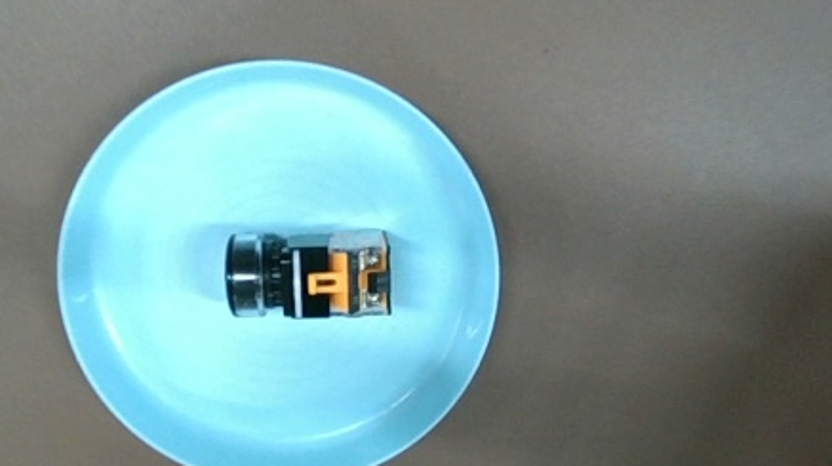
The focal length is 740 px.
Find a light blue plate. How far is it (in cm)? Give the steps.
Position in the image: (250, 145)
Opposite edges: (59, 272), (497, 272)
Span in the image = 497 − 59 = 438 px
Actual span ≈ 18.5 cm
Depth = focal length × actual span / span in the image = 740 × 18.5 / 438 = 31.3 cm
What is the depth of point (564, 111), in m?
0.317
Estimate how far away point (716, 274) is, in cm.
33.2
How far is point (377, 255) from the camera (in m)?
0.294
